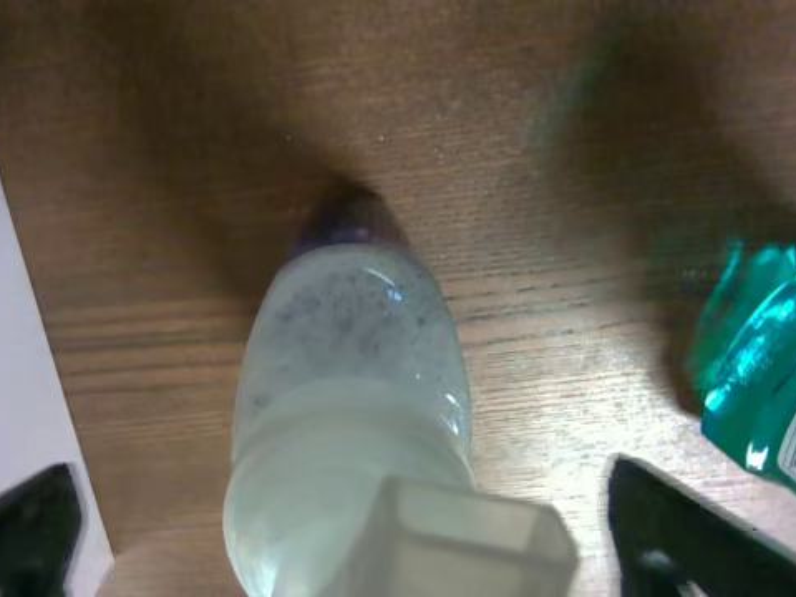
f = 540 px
<question>How far does the bottle at pixel (776, 347) sit to either side of the jaws? A rough figure will do.</question>
<answer>right by 15 centimeters</answer>
<question>What is the depth gap between the gripper fingertips and the bottle at pixel (776, 347), along the approach direction only? A rough figure will do.</question>
<answer>roughly 9 centimeters</answer>
